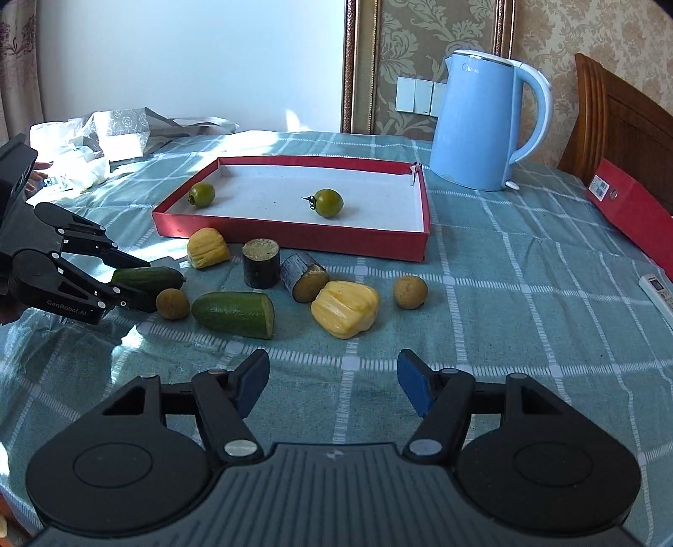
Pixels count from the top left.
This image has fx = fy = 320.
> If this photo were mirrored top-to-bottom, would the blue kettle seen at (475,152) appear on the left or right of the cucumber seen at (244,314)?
right
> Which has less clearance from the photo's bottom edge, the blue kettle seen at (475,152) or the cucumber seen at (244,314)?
the cucumber
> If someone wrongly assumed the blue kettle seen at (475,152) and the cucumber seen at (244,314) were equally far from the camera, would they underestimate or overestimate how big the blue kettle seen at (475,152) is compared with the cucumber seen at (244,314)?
underestimate
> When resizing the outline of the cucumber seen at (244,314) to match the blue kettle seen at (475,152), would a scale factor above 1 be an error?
no
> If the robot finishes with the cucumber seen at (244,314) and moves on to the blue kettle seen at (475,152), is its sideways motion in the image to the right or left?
right
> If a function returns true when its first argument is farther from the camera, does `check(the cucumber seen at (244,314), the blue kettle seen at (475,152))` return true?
no
